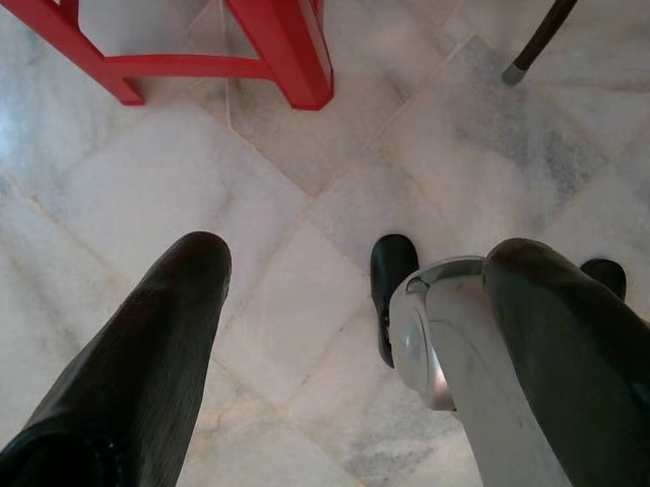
Checking: how far is the marble floor at (306, 183) from my camera right now?
1: 24.3 inches 2: 11.2 inches 3: 52.9 inches 4: 115.0 inches
1
what depth is point (352, 227) at
1: 36.9 inches 2: 24.1 inches
2
depth from camera for point (172, 460)
1: 6.4 inches 2: 2.7 inches 3: 9.9 inches 4: 4.1 inches
2
Determine whether point (71, 48) or point (401, 199) is closer to the camera.
1: point (401, 199) 2: point (71, 48)
2
If I'm looking through this camera, how far away is point (124, 36)?
1: 7.3 inches 2: 24.6 inches 3: 4.0 inches 4: 13.4 inches
2
At what distance from the camera does point (312, 333) appear?
1: 49.0 inches 2: 24.4 inches 3: 98.4 inches
2
